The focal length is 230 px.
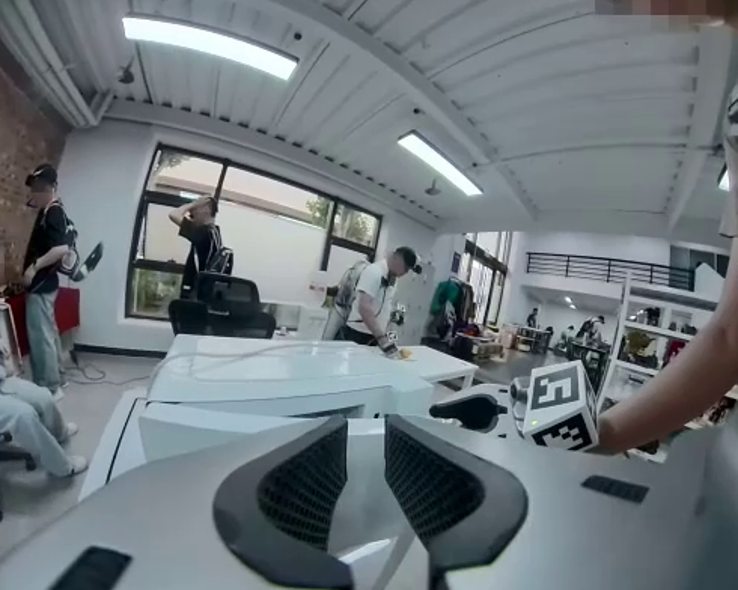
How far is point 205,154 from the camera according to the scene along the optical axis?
2.334 m

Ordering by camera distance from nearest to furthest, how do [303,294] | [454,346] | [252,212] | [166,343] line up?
[166,343]
[252,212]
[303,294]
[454,346]

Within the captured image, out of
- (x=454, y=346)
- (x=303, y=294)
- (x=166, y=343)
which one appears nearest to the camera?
(x=166, y=343)

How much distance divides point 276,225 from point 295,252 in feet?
1.599

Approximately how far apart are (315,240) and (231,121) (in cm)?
198.4

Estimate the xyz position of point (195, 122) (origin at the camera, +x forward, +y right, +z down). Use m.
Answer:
(1.900, -1.997, -2.035)

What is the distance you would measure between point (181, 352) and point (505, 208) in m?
4.063

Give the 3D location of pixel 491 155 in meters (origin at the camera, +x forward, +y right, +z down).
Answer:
(1.980, 1.248, -1.431)

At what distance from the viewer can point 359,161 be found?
2861mm

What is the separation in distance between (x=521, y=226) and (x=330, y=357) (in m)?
3.763

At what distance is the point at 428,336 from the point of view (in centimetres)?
463.4

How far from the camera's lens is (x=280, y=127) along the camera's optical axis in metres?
2.235

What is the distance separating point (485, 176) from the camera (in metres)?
2.529

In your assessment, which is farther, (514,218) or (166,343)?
(514,218)

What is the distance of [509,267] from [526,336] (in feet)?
7.303

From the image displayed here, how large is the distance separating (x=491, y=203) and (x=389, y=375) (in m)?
3.703

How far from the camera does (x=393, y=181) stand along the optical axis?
128.71 inches

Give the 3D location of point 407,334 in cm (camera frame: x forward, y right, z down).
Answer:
(420.5, 72.4, 75.1)

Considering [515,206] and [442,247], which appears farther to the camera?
[442,247]

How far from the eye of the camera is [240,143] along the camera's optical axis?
2.284 m

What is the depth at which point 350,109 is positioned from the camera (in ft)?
6.167

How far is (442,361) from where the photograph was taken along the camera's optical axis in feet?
5.579

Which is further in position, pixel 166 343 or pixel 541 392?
pixel 166 343
